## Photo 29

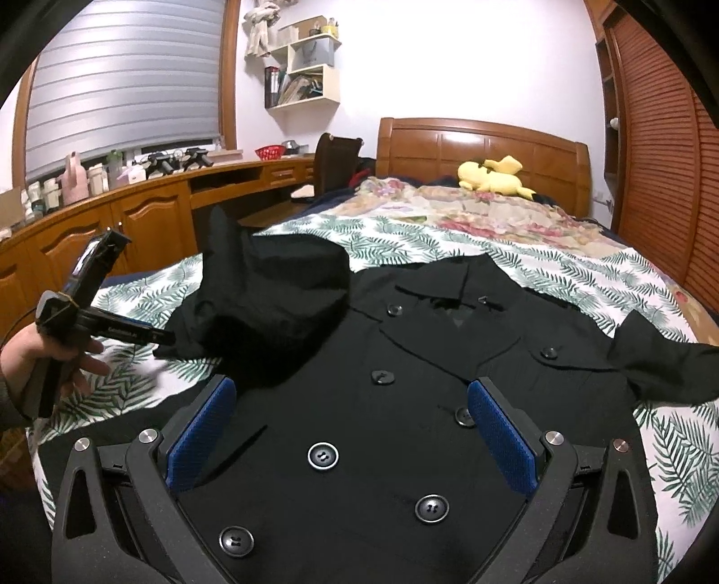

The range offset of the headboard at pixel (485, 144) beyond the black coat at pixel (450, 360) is one hundred twelve centimetres.
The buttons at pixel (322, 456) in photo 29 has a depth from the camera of nineteen centimetres.
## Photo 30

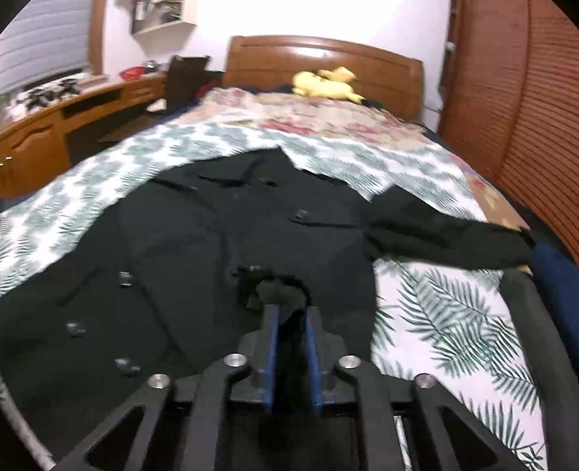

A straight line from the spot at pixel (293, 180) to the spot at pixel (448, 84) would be one hundred forty-five centimetres long.
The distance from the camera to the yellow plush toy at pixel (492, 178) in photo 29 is one hundred thirty-two centimetres.
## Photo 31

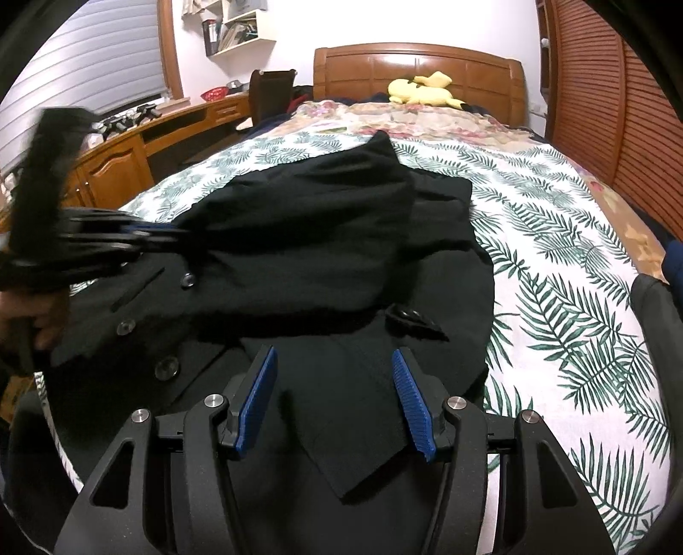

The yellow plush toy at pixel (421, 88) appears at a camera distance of one hundred twenty centimetres.
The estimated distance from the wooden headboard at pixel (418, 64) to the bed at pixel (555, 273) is one hundred seventy-four centimetres.
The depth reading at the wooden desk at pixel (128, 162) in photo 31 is eighty-eight centimetres.
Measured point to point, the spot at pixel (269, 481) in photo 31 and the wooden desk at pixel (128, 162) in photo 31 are one hundred forty-three centimetres apart.
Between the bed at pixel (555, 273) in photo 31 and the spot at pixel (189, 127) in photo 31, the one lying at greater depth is the spot at pixel (189, 127) in photo 31.
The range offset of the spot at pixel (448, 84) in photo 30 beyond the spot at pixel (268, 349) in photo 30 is one hundred five centimetres.
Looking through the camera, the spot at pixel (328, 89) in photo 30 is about one hundred forty-two centimetres away.
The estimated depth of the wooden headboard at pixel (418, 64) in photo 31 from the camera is one hundred twenty centimetres.
